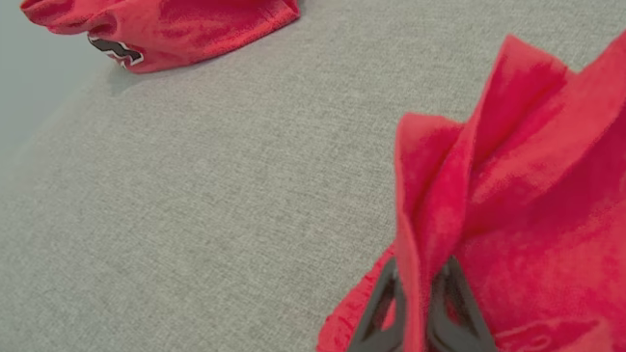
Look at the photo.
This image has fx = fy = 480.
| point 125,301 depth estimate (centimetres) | 23 |
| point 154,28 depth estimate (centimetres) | 34 |
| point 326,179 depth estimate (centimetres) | 22 |
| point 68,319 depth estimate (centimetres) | 25 |
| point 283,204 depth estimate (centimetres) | 22 |
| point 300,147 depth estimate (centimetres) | 24 |
